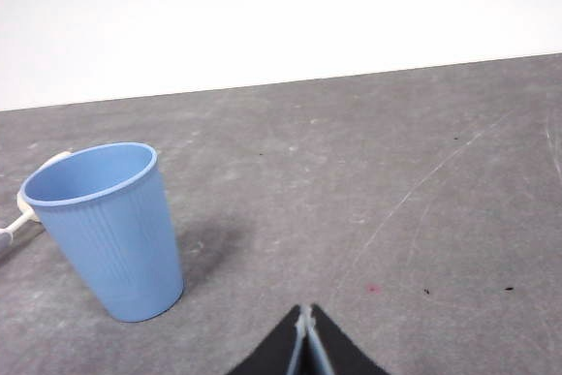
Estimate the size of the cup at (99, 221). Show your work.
Real size ≈ 12.3 cm
Endpoints: (83, 150), (122, 320)
Apparent size = √((122 − 83)² + (320 − 150)²) = 174 px
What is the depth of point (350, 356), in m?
0.097
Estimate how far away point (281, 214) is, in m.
0.403
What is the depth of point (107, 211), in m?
0.256
